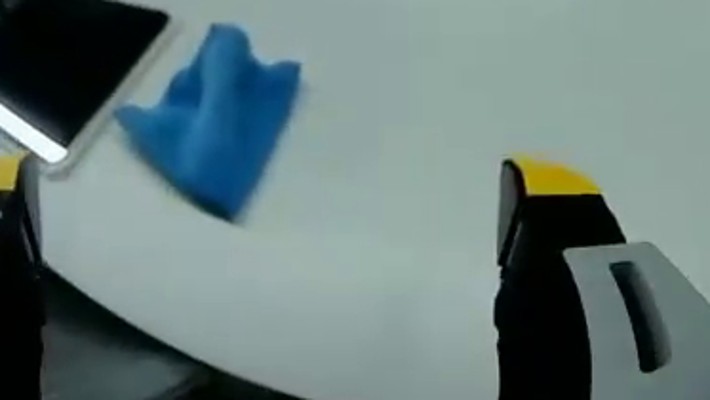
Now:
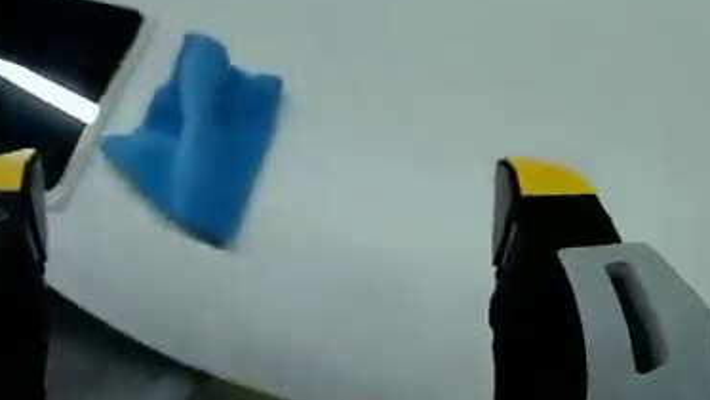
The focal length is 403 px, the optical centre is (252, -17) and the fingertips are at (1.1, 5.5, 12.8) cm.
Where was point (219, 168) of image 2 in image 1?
[235, 138]
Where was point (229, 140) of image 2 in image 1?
[247, 113]
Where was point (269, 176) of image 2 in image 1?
[283, 153]
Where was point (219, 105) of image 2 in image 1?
[240, 83]
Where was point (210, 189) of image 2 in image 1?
[223, 156]
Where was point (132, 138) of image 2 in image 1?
[149, 111]
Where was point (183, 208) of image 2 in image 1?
[195, 172]
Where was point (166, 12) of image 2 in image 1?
[191, 14]
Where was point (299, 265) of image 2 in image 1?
[311, 243]
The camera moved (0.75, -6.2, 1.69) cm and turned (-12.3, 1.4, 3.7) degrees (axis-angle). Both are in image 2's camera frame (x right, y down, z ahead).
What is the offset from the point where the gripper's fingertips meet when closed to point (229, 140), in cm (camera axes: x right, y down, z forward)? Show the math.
Same point in image 1: (247, 113)
Lens distortion: small
With the camera's turn undone = (247, 113) rotated by (12.3, -1.4, -3.7) degrees = (243, 23)
Shift in y = 23 - 140 = -117 px
Pixels from centre = 23 - (-17) = 40 px
Depth = (focal length * move down - pixels from centre * move ahead) / shift = (403 * (-6.2) - 40 * 1.69) / (-117) = (-2498.6 - 67.6) / (-117) = -2566.2 / (-117) = 21.9 cm
Right of the camera ~ -1.3 cm
Down from the camera ~ 9.1 cm
Offset = (right, down, depth) - fingertips = (-1.3, 9.1, 21.9) - (1.1, 5.5, 12.8) = (-2.4, 3.6, 9.1) cm
Between the fingers? no
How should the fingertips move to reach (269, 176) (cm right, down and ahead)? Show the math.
Same point in image 1: (283, 153)
Lens distortion: large, but it mostly cancels out here
With the camera's turn undone = (283, 153) rotated by (12.3, -1.4, -3.7) degrees = (279, 56)
Shift in y = 56 - 176 = -120 px
Pixels from centre = 56 - (-17) = 73 px
Depth = (focal length * move down - pixels from centre * move ahead) / shift = (403 * (-6.2) - 73 * 1.69) / (-120) = (-2498.6 - 123.37) / (-120) = -2621.97 / (-120) = 21.8 cm
Right of the camera ~ 1.0 cm
Down from the camera ~ 11.4 cm
Offset = (right, down, depth) - fingertips = (1.0, 11.4, 21.8) - (1.1, 5.5, 12.8) = (-0.1, 5.9, 9.0) cm
Between the fingers? no
